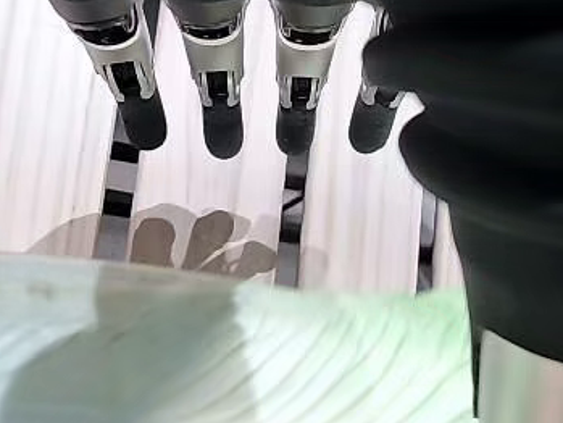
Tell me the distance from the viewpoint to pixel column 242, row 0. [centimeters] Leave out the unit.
14.1
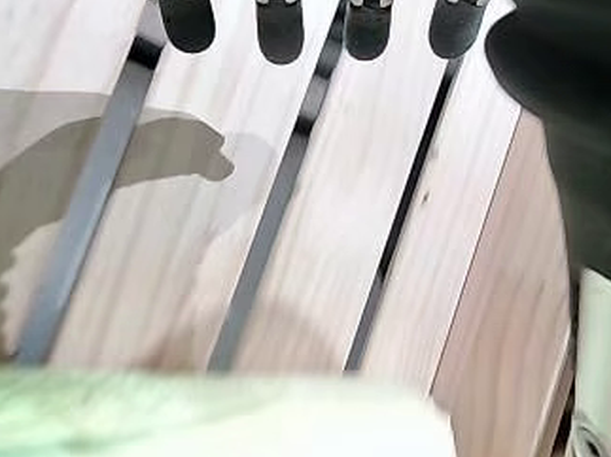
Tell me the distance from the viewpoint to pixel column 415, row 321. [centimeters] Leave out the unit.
34.4
